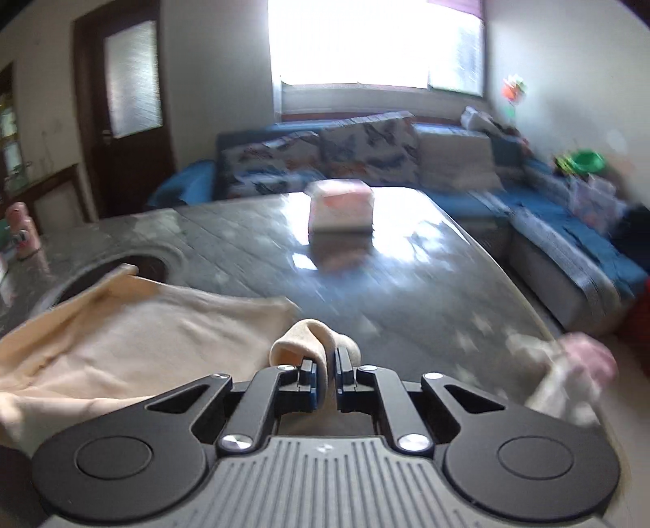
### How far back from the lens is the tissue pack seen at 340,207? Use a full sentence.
The tissue pack seen at 340,207 lies at roughly 0.48 m from the camera.

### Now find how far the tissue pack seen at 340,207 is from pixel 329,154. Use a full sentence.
The straight-line distance between pixel 329,154 and the tissue pack seen at 340,207 is 1.49 m.

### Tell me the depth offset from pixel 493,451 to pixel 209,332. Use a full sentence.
The difference in camera distance, pixel 209,332 minus pixel 493,451, is 0.25 m.

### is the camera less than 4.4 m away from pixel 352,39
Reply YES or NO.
YES

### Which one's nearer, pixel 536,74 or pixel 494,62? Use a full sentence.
Of pixel 536,74 and pixel 494,62, the shallower in depth is pixel 536,74.

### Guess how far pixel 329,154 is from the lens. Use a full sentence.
In this image, the depth of pixel 329,154 is roughly 1.80 m.

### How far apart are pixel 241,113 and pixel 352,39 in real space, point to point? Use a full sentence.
As the crow flies, pixel 241,113 to pixel 352,39 is 1.38 m.

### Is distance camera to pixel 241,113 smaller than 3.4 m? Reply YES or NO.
YES

